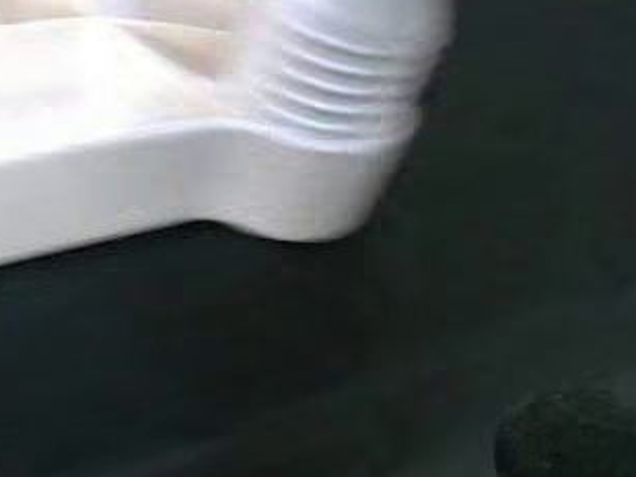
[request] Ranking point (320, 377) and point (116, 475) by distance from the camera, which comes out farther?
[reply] point (320, 377)
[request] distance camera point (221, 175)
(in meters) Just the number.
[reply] 0.255
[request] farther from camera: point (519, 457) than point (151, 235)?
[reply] Nope.
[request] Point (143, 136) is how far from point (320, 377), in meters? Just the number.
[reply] 0.084
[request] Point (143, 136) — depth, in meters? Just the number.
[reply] 0.232
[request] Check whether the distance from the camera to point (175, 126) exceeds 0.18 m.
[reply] Yep.
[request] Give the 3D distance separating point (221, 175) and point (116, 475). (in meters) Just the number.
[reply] 0.099
